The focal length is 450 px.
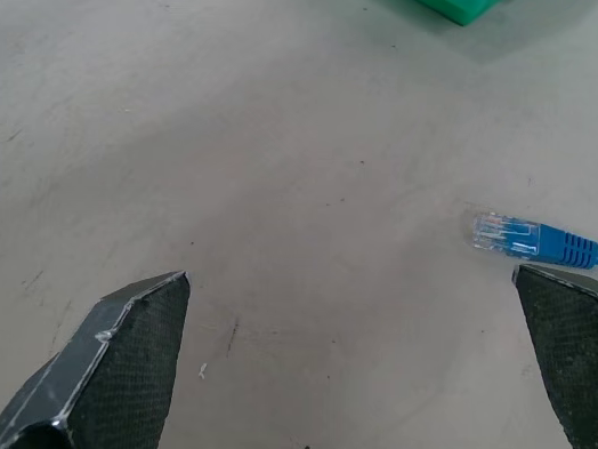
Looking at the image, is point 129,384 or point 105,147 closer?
point 129,384

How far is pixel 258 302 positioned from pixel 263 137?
0.214 feet

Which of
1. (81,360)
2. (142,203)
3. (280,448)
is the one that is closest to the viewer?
(81,360)

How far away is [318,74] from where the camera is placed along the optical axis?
0.187 m

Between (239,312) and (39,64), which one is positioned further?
(39,64)

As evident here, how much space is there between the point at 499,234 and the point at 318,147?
0.069 metres

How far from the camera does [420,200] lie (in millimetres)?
154

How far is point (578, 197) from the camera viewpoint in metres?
0.156

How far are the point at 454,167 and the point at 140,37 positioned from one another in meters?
0.142

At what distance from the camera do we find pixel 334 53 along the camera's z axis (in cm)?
19.5

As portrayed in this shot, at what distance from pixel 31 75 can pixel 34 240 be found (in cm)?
8.0

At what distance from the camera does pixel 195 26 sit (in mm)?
202

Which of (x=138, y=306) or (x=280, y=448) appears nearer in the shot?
(x=138, y=306)

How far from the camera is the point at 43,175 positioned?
0.508ft

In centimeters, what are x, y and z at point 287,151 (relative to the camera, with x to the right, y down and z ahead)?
(-0.4, -2.6, 16.4)

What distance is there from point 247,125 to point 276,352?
0.087m

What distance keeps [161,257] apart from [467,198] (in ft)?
0.340

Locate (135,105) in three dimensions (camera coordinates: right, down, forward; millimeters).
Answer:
(-62, -45, 174)

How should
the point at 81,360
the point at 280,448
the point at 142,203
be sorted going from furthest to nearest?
the point at 142,203 → the point at 280,448 → the point at 81,360

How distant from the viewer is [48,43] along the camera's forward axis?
0.631 ft

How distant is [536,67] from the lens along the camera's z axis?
0.195 m

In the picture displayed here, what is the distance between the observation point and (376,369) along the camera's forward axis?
0.400 feet

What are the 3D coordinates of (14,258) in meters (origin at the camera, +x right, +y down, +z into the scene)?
(-0.086, 0.010, 0.137)
